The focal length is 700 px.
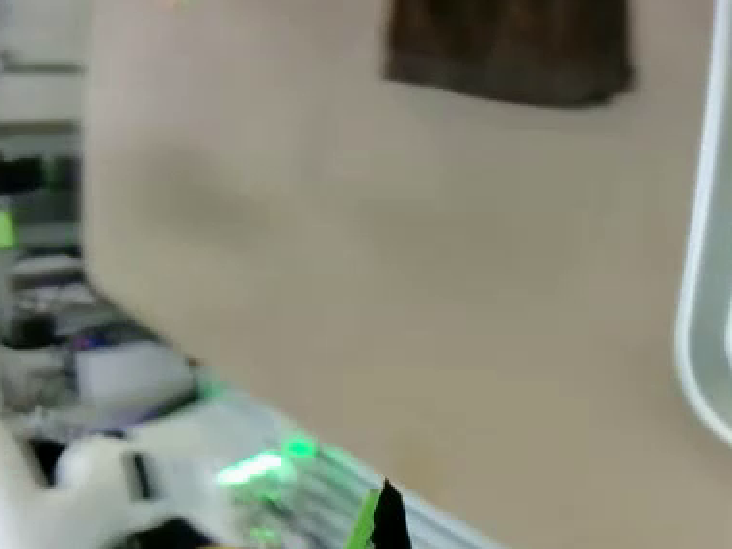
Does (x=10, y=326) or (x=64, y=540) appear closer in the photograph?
(x=64, y=540)

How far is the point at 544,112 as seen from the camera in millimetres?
345

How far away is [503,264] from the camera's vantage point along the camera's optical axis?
37.6 centimetres

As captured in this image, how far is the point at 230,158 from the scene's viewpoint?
0.569 meters

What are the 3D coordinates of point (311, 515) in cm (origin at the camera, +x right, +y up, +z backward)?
(-6.8, -27.7, -78.3)

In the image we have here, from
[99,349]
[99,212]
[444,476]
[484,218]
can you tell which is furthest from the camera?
[99,349]

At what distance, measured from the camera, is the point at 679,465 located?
310 mm

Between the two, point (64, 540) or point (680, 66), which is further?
point (64, 540)

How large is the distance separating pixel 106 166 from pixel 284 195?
35.3 cm

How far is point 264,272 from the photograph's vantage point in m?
0.550

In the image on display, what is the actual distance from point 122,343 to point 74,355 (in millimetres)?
172

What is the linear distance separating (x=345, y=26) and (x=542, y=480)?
0.311m

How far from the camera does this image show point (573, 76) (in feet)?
1.031

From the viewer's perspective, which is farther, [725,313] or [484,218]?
[484,218]

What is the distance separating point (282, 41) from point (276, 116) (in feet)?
0.184

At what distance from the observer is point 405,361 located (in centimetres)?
44.3

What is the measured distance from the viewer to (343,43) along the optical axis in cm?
45.1

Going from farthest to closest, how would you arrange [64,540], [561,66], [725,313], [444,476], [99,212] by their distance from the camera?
[99,212], [64,540], [444,476], [561,66], [725,313]

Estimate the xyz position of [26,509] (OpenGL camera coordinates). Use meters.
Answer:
(-0.334, -0.221, -0.602)

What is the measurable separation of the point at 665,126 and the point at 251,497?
0.640m

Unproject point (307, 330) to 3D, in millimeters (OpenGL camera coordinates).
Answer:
(-44, -41, -518)

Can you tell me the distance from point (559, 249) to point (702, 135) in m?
0.096

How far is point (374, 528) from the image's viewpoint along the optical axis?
118 mm
